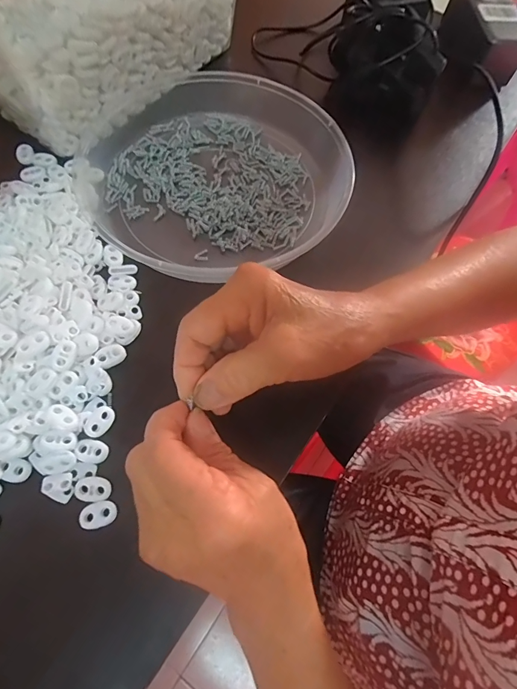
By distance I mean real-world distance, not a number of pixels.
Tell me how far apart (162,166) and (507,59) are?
1.306 ft

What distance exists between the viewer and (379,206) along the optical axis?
1.209ft

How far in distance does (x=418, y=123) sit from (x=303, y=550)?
42.1 centimetres

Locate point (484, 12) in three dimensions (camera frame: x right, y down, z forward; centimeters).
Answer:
(25.3, -37.2, 42.7)

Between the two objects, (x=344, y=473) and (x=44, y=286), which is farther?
(x=344, y=473)

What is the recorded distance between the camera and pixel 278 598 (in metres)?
0.186

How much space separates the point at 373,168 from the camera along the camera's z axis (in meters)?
0.388

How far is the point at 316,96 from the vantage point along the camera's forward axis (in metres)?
0.458

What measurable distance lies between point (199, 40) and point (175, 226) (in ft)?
0.724

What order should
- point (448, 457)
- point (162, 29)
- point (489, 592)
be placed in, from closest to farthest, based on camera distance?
point (489, 592)
point (448, 457)
point (162, 29)

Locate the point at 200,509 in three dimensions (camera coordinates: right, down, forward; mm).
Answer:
(-25, 71, 164)

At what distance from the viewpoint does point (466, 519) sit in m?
0.241

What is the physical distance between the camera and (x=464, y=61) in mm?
406

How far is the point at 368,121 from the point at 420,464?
0.347 metres

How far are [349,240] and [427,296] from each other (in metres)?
0.139

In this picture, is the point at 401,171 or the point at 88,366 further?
the point at 401,171

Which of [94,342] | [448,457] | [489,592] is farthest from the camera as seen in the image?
[448,457]

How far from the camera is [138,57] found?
35.3cm

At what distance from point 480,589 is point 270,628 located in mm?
121

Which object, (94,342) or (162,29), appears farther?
(162,29)

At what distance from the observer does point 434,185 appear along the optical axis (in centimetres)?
38.8

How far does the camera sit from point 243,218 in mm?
345

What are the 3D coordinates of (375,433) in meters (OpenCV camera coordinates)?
(0.137, 0.104, 0.445)
